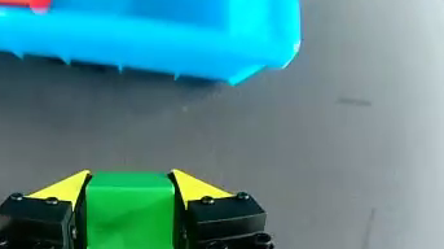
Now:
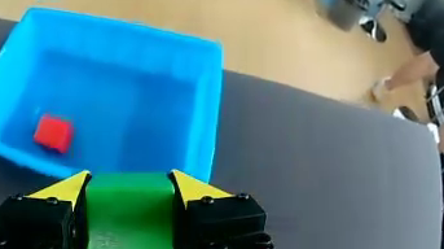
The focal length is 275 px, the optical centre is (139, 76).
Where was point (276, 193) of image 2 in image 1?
[344, 57]
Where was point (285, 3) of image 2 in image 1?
out of view
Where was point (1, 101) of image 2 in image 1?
out of view
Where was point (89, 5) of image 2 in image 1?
out of view
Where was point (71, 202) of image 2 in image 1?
on the gripper
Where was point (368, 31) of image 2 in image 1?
out of view
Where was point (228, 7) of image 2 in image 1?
out of view
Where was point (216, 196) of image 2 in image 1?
on the gripper
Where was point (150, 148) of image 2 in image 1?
out of view
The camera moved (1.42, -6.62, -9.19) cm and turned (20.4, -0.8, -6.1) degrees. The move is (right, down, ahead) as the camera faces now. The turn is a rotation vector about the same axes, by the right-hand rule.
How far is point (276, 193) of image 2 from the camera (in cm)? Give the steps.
Same point in image 1: (344, 57)
Lens distortion: too large to triangulate
Depth by eye ~ 26.0 cm
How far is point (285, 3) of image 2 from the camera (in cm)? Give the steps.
Same point in image 1: out of view, so can't triangulate
Depth by eye ~ 154.0 cm
